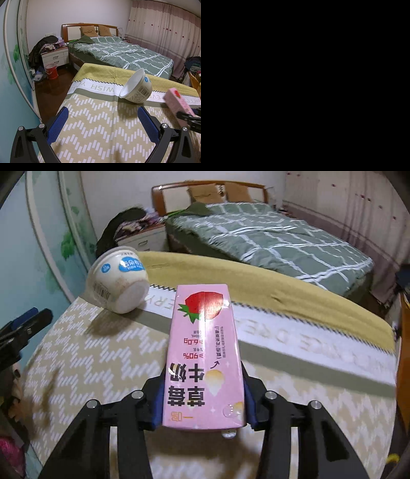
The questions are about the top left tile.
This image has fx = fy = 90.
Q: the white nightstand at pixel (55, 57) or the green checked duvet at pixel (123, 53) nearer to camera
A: The green checked duvet.
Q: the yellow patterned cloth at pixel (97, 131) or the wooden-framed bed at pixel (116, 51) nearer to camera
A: The yellow patterned cloth.
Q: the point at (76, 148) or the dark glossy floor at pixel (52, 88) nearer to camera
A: The point at (76, 148).
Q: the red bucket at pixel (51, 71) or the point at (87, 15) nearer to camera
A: The red bucket at pixel (51, 71).
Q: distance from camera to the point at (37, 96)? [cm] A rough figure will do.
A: 109 centimetres.
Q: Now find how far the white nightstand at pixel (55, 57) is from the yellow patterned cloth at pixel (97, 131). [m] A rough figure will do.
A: 1.74 metres.
